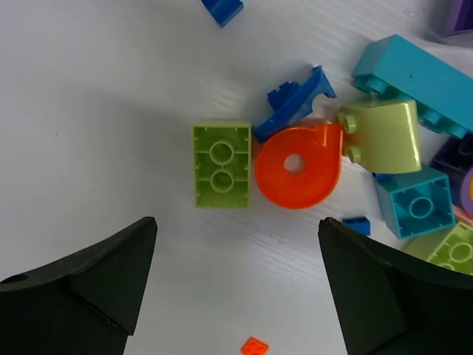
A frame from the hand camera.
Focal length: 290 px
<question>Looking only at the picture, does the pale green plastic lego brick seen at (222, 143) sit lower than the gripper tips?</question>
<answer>no</answer>
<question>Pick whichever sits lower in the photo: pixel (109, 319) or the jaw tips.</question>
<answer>pixel (109, 319)</answer>
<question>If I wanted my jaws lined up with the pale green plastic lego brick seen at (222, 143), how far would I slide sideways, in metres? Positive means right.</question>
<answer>-0.007</answer>
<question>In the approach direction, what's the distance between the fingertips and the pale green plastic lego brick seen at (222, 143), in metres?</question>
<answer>0.039</answer>
